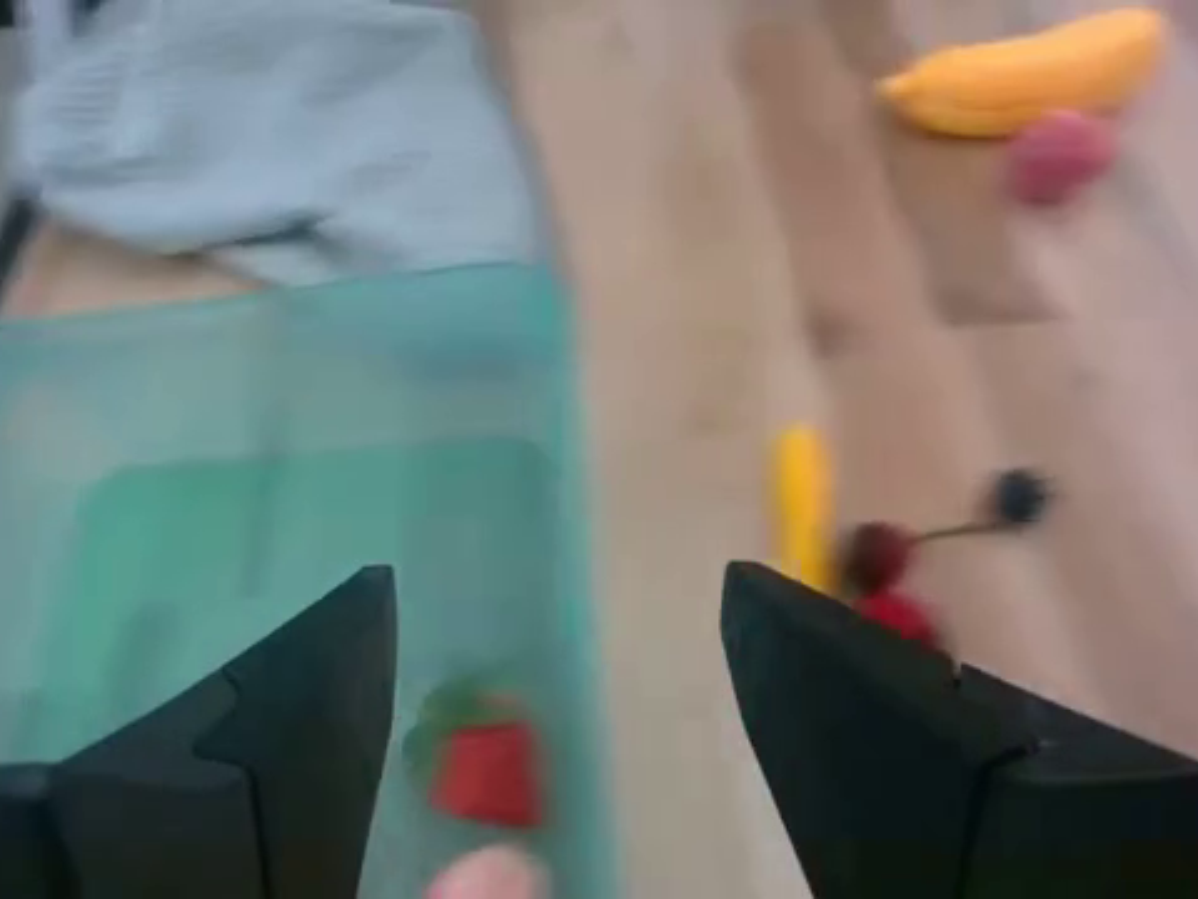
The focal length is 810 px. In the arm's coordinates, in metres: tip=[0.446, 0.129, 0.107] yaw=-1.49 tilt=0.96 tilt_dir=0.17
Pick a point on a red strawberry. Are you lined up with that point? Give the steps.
Red strawberry: pixel (487, 770)
Spot straight below the gripper: (582, 786)
Error right in the image ≈ -0.021 m
Error up in the image ≈ -0.001 m
Image right, in the arm's axes = (cos(yaw), sin(yaw)) = (cos(-1.49), sin(-1.49)) = (0.081, -0.997)
Image up, in the arm's axes = (-sin(yaw), cos(yaw)) = (0.997, 0.081)
Move = error right × image right + error up × image up = -0.021 × (0.081, -0.997) + (-0.001) × (0.997, 0.081) = (-0.003, 0.021) m
New position = tip + move = (0.446, 0.129) + (-0.003, 0.021) = (0.443, 0.150) m
Length of the move = √((-0.003)² + 0.021²) = 0.021 m
Lined up (within 0.02 m)? 0.021 ≥ 0.02, so no
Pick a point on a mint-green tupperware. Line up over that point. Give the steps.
Mint-green tupperware: pixel (158, 503)
Spot straight below the gripper: (582, 786)
Error right in the image ≈ -0.138 m
Error up in the image ≈ 0.094 m
Image right, in the arm's axes = (cos(yaw), sin(yaw)) = (cos(-1.49), sin(-1.49)) = (0.081, -0.997)
Image up, in the arm's axes = (-sin(yaw), cos(yaw)) = (0.997, 0.081)
Move = error right × image right + error up × image up = -0.138 × (0.081, -0.997) + 0.094 × (0.997, 0.081) = (0.083, 0.145) m
New position = tip + move = (0.446, 0.129) + (0.083, 0.145) = (0.529, 0.274) m
Length of the move = √(0.083² + 0.145²) = 0.167 m
Lined up before the move (within 0.02 m)? 0.167 ≥ 0.02, so no
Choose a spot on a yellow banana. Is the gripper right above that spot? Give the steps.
Yellow banana: pixel (1019, 73)
Spot straight below the gripper: (582, 786)
Error right in the image ≈ 0.177 m
Error up in the image ≈ 0.236 m
Image right, in the arm's axes = (cos(yaw), sin(yaw)) = (cos(-1.49), sin(-1.49)) = (0.081, -0.997)
Image up, in the arm's axes = (-sin(yaw), cos(yaw)) = (0.997, 0.081)
Move = error right × image right + error up × image up = 0.177 × (0.081, -0.997) + 0.236 × (0.997, 0.081) = (0.250, -0.157) m
New position = tip + move = (0.446, 0.129) + (0.250, -0.157) = (0.696, -0.028) m
Length of the move = √(0.250² + (-0.157)²) = 0.295 m
Lined up (within 0.02 m)? 0.295 ≥ 0.02, so no
